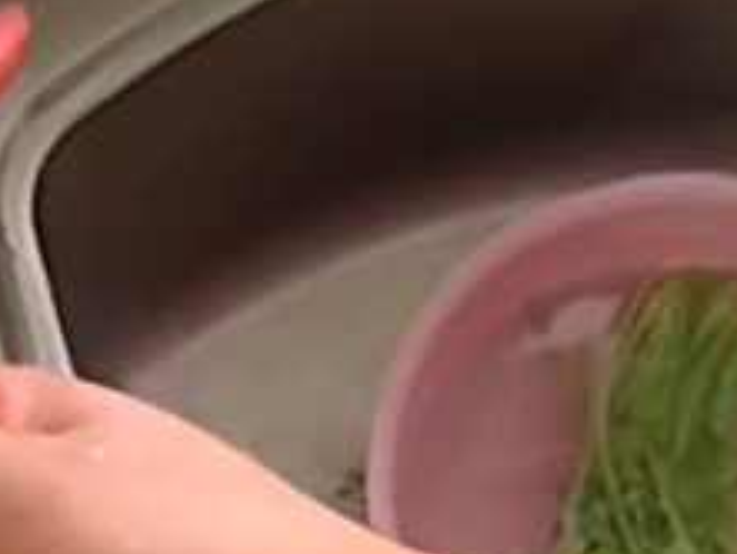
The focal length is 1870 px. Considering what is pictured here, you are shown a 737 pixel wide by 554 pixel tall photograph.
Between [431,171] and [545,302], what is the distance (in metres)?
0.086

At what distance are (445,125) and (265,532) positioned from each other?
52.4cm

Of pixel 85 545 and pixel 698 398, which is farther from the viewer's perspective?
pixel 698 398

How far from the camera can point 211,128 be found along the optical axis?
792 millimetres

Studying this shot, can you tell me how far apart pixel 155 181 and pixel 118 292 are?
0.161 ft

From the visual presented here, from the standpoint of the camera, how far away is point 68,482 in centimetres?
27.1

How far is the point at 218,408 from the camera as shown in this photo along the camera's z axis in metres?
0.781

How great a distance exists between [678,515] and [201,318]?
0.706ft

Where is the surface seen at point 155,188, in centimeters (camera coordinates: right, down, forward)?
(-9.0, -3.8, 79.2)

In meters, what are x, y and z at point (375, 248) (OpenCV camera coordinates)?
(0.002, -0.012, 0.789)

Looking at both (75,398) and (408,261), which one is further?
(408,261)

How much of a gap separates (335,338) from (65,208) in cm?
12.7

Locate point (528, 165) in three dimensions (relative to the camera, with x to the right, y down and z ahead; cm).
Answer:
(6.4, -4.5, 78.7)

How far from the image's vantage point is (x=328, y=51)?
78.8 centimetres

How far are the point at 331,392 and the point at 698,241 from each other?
0.165 metres

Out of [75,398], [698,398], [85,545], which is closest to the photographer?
[85,545]

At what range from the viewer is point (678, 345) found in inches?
28.58

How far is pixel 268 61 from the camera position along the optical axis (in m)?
0.791

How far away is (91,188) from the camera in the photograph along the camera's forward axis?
0.789 metres

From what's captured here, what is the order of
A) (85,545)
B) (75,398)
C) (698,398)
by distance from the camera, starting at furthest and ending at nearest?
(698,398), (75,398), (85,545)

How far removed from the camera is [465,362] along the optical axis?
0.742m

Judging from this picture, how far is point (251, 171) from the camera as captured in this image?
79.3 centimetres

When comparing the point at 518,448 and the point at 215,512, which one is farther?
the point at 518,448
